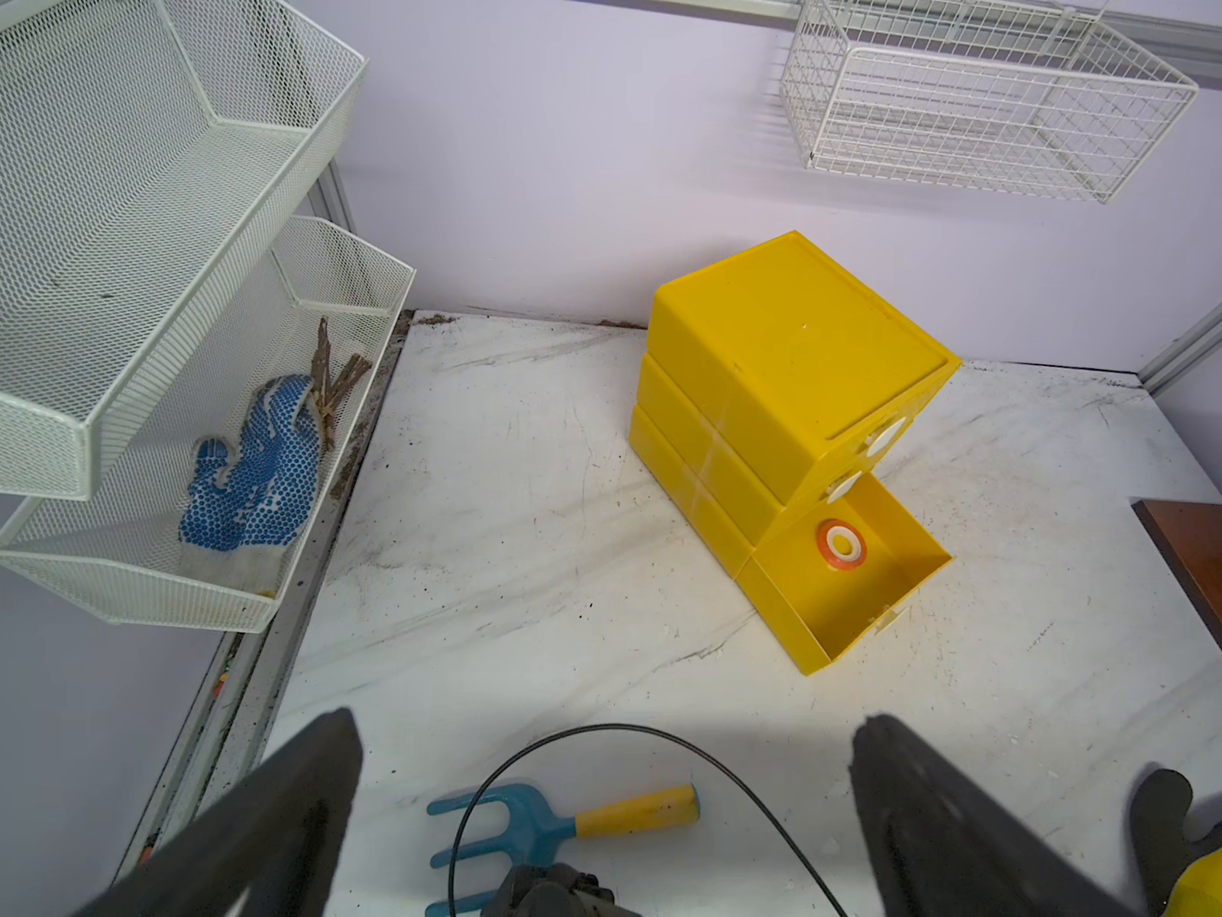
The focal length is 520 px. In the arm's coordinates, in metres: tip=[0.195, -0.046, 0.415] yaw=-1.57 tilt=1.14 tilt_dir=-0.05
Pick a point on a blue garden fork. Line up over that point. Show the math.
Blue garden fork: pixel (535, 835)
Spot straight below the gripper: (563, 854)
Error right in the image ~ -0.023 m
Error up in the image ~ 0.011 m
Image right, in the arm's axes = (cos(yaw), sin(yaw)) = (cos(-1.57), sin(-1.57)) = (0.001, -1.000)
Image up, in the arm's axes = (-sin(yaw), cos(yaw)) = (1.000, 0.001)
Move = error right * image right + error up * image up = -0.023 * (0.001, -1.000) + 0.011 * (1.000, 0.001) = (0.011, 0.023) m
Target = tip + move = (0.195, -0.046) + (0.011, 0.023) = (0.206, -0.023) m
Distance to move = sqrt(0.011**2 + 0.023**2) = 0.025 m
Lined up to begin with (within 0.02 m)? 0.025 >= 0.02, so no
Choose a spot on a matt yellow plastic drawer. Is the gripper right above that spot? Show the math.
Matt yellow plastic drawer: pixel (804, 367)
Spot straight below the gripper: (563, 854)
Error right in the image ~ 0.177 m
Error up in the image ~ 0.293 m
Image right, in the arm's axes = (cos(yaw), sin(yaw)) = (cos(-1.57), sin(-1.57)) = (0.001, -1.000)
Image up, in the arm's axes = (-sin(yaw), cos(yaw)) = (1.000, 0.001)
Move = error right * image right + error up * image up = 0.177 * (0.001, -1.000) + 0.293 * (1.000, 0.001) = (0.293, -0.177) m
Target = tip + move = (0.195, -0.046) + (0.293, -0.177) = (0.488, -0.223) m
Distance to move = sqrt(0.293**2 + (-0.177)**2) = 0.342 m
Lined up (within 0.02 m)? 0.342 >= 0.02, so no
